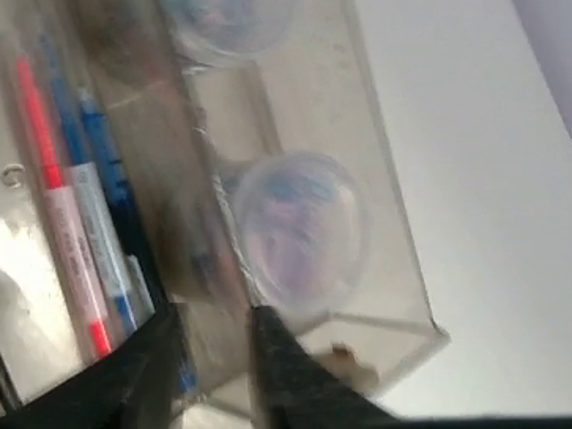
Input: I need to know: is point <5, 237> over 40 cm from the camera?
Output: no
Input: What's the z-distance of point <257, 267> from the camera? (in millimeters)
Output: It's 208 mm away.
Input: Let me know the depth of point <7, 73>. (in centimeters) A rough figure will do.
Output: Looks like 20 cm.
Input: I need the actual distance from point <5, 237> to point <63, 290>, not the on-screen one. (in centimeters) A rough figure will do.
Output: Best guess: 3 cm.
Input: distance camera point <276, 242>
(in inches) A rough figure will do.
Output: Approximately 8 in.
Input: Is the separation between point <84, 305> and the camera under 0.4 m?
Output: yes
